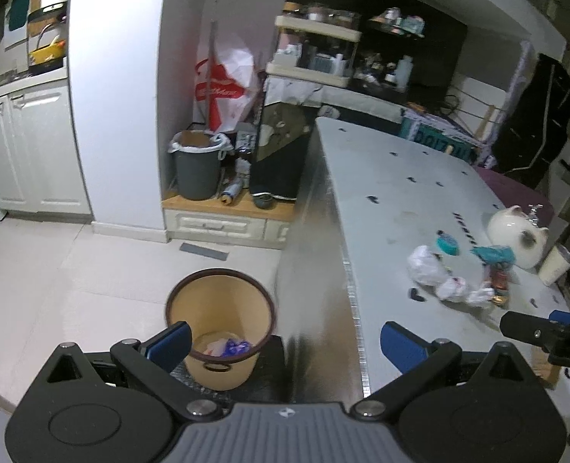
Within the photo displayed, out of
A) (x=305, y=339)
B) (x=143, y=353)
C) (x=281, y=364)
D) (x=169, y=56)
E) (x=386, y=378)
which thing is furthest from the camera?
(x=169, y=56)

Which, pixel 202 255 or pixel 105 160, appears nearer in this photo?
pixel 105 160

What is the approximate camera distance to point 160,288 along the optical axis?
118.3 centimetres

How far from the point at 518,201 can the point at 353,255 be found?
1.196 metres

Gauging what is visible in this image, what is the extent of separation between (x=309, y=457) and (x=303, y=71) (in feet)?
3.825

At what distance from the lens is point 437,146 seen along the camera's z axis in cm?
110.6

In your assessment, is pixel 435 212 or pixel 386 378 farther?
pixel 435 212

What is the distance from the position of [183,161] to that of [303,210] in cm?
61.1

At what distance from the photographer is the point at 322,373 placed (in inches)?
17.58

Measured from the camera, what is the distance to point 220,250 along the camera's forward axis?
141.9cm

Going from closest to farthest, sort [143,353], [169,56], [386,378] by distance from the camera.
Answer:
[143,353]
[386,378]
[169,56]

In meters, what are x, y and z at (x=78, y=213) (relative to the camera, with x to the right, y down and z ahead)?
(-1.148, -0.130, 1.299)

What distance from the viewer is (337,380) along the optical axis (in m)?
0.370

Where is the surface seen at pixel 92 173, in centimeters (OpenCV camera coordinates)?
(-91.3, -29.9, 112.8)

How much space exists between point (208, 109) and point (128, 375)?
4.474 feet

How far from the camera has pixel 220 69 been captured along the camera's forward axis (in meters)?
1.104

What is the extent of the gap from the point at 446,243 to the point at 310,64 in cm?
85.8

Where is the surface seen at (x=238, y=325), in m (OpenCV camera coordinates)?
(-0.135, 0.268, 0.782)

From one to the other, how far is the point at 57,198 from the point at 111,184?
447mm

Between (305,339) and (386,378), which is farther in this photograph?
(305,339)

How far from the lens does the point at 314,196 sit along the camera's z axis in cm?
76.7

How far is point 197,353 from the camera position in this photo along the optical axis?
50.1 centimetres

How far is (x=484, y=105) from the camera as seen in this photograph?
1020 millimetres
